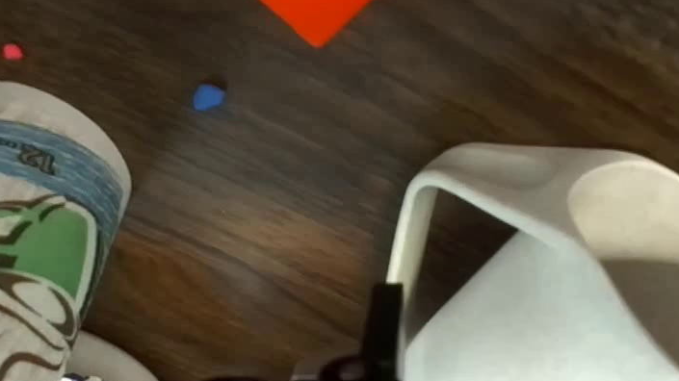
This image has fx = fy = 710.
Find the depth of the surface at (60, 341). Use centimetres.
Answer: 18.2 cm.
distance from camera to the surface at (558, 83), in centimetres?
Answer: 18.2 cm.
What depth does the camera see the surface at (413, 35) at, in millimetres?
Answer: 180 mm.
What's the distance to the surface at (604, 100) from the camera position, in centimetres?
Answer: 18.3 cm.
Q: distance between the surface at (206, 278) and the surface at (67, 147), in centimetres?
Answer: 7.4 cm.
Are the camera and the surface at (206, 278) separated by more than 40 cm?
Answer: No.
